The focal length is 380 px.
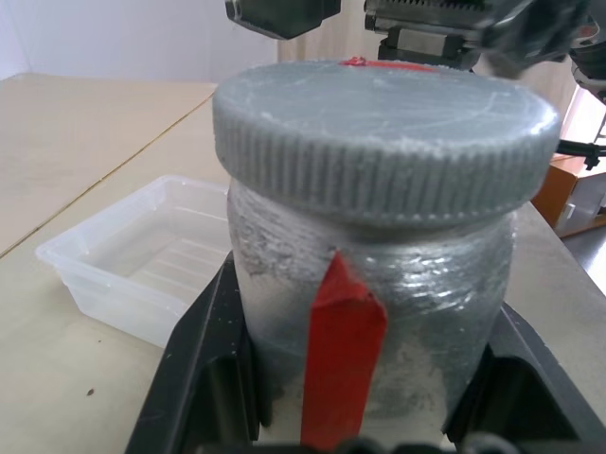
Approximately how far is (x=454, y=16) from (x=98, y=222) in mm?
184

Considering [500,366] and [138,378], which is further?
[138,378]

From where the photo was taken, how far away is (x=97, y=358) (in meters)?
0.17

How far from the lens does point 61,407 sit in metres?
0.15

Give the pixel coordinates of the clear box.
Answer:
[142, 256]

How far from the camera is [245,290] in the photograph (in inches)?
2.41

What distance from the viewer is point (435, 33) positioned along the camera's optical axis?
0.404 feet

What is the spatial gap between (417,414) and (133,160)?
14.02 inches

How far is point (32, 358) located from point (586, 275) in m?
0.30

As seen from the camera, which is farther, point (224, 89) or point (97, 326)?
point (97, 326)

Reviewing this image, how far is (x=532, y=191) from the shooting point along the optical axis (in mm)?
55

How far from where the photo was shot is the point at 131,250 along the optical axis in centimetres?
22.0

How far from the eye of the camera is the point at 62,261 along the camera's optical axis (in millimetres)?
162

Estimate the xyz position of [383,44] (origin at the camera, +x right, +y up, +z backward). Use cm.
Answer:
(3.0, 6.9, -13.8)

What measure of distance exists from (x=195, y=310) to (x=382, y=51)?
120mm

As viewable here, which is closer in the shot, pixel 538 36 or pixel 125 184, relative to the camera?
pixel 538 36

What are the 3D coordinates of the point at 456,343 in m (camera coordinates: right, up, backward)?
(0.023, -0.018, -0.057)

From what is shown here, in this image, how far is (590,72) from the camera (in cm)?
27.8
